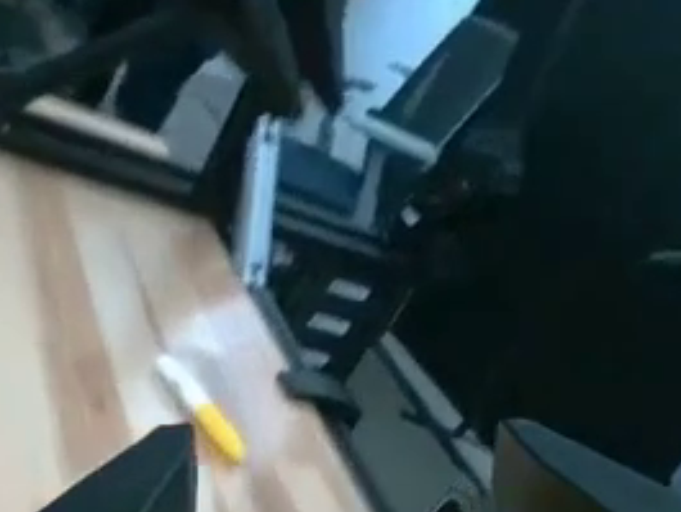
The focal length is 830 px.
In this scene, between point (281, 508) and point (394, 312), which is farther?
point (394, 312)

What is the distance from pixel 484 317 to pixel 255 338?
83.91 inches

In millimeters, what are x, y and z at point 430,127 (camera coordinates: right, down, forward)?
(235, -340, 2289)

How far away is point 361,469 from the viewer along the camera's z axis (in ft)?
1.654

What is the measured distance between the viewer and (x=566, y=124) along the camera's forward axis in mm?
2543

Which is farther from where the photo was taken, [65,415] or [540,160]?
[540,160]

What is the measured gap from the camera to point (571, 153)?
2.503 m

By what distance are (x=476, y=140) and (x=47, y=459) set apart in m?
0.597

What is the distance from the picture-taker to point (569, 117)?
99.94 inches

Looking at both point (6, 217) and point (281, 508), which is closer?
point (281, 508)

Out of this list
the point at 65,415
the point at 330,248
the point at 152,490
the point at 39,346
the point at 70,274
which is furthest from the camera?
the point at 330,248

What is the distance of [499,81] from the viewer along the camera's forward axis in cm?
216.4

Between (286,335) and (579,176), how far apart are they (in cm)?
199.4

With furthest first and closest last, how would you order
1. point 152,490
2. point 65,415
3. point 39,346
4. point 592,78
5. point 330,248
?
point 592,78
point 330,248
point 39,346
point 65,415
point 152,490

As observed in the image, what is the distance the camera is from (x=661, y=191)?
7.383 feet

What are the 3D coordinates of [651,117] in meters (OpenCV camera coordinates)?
(0.823, -0.365, 2.316)

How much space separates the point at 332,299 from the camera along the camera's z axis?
0.844 meters

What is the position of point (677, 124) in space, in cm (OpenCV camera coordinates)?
(86.5, -33.4, 225.0)

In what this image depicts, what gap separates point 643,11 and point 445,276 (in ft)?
5.952

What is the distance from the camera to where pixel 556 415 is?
7.774 feet

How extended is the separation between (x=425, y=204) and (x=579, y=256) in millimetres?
1639

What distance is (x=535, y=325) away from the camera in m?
2.486

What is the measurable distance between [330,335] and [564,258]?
1.725 m
